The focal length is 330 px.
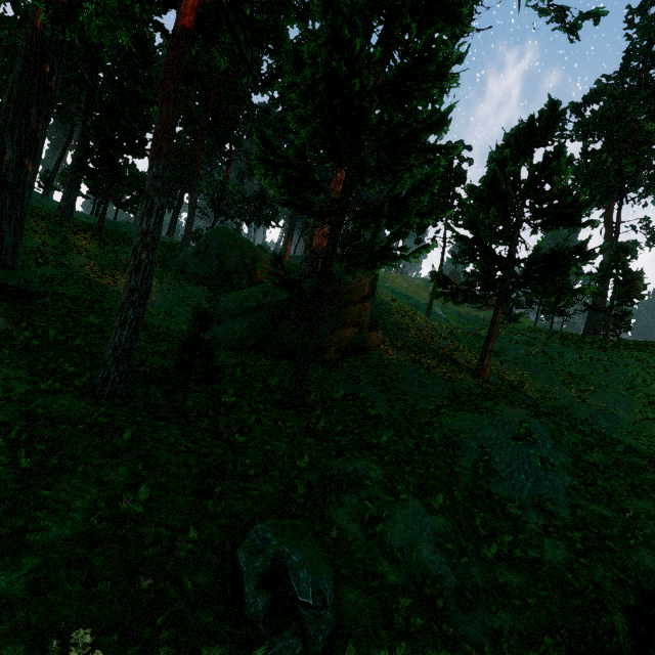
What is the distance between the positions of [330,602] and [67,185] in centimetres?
3538

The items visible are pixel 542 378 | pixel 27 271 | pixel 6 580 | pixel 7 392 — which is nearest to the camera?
pixel 6 580

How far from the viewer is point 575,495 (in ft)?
38.3

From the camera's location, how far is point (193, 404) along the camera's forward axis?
11.4 meters

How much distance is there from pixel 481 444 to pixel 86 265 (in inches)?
960

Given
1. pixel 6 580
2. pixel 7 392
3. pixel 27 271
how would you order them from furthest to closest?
pixel 27 271 > pixel 7 392 > pixel 6 580

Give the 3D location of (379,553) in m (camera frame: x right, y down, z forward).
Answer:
(1.23, 5.39, 7.82)

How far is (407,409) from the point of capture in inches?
587

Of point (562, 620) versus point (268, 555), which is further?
point (562, 620)

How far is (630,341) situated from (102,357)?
1488 inches

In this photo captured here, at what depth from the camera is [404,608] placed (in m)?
6.47

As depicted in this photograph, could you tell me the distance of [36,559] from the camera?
5086 millimetres

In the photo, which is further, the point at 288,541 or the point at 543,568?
the point at 543,568

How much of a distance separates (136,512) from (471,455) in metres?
11.5

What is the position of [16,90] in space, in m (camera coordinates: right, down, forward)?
(-12.40, -9.46, 13.08)

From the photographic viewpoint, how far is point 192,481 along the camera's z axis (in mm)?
7770

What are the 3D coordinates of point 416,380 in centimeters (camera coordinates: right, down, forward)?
(489, 291, 1808)

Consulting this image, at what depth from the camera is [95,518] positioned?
19.6 ft

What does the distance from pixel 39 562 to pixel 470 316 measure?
6578 centimetres

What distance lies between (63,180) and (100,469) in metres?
61.0

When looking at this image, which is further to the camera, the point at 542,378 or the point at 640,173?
the point at 640,173

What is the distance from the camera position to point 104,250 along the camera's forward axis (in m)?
23.8

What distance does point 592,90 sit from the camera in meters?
36.4
